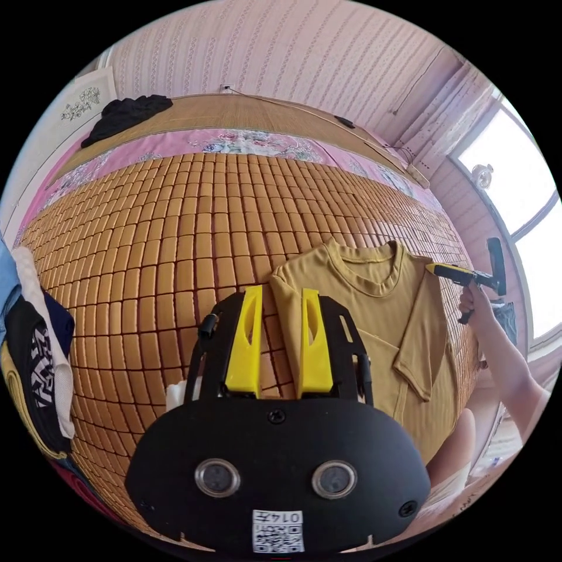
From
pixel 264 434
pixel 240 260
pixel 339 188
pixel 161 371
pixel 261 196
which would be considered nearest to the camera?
pixel 264 434

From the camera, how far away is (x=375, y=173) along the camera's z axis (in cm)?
48.8

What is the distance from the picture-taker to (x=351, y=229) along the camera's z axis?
0.30 meters

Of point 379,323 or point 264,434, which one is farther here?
point 379,323

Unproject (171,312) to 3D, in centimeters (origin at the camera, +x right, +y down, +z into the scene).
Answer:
(-12.5, 2.8, 16.0)

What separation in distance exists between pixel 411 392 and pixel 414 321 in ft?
0.46

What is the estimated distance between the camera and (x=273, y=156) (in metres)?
0.33

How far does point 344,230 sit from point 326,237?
5.2 cm

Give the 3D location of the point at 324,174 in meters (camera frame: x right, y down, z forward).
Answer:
(0.103, -0.284, 0.351)

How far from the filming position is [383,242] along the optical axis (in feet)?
1.03

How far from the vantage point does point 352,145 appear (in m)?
0.56

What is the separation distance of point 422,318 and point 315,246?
283 mm

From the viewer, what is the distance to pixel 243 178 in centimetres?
27.3

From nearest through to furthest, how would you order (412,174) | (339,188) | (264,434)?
(264,434) → (339,188) → (412,174)

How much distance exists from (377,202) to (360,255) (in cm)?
24.7

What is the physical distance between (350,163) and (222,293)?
0.59m

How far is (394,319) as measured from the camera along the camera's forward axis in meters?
0.25

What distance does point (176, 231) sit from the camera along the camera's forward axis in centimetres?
19.6

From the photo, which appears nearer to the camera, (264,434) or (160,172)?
(264,434)

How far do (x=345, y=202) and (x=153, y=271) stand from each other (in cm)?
38.0

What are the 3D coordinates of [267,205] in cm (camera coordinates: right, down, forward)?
(-2.5, -13.8, 25.9)

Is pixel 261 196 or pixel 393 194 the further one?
pixel 393 194

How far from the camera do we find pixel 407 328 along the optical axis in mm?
256
